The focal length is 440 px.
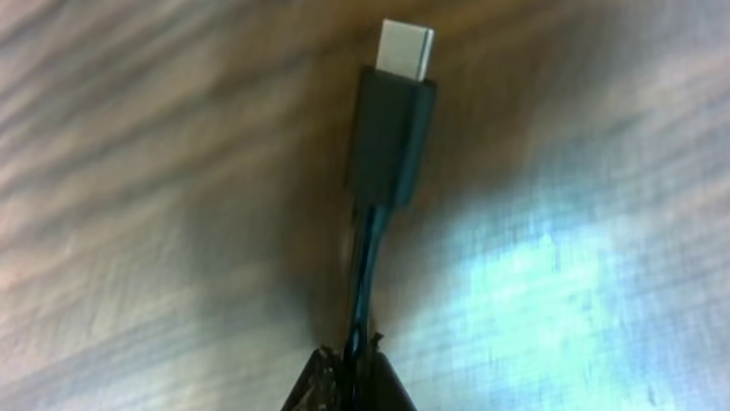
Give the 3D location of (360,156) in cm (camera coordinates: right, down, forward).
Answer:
(-0.1, -0.8, 7.5)

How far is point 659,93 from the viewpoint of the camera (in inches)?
2.85

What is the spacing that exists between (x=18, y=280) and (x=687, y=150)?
0.462ft

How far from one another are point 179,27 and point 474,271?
2.77 inches

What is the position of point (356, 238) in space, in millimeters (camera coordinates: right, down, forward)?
(-2, 7, 88)

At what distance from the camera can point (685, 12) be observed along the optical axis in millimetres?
67

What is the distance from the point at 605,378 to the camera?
0.331 feet

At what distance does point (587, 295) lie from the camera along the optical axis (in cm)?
9.1

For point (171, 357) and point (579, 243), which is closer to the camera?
point (579, 243)

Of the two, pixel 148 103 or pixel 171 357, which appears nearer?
pixel 148 103

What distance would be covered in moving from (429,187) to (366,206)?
12 mm

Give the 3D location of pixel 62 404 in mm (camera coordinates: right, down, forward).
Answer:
(-84, 55, 120)

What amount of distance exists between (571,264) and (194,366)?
9.1 centimetres

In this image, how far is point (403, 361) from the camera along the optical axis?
10.3cm

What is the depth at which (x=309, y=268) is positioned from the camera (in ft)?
0.305

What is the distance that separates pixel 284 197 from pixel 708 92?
0.245ft

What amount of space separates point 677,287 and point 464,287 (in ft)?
0.139

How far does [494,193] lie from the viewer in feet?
0.270

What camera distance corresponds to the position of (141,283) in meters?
0.098

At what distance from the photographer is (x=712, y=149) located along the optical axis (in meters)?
0.076

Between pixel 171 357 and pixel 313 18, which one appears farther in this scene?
pixel 171 357
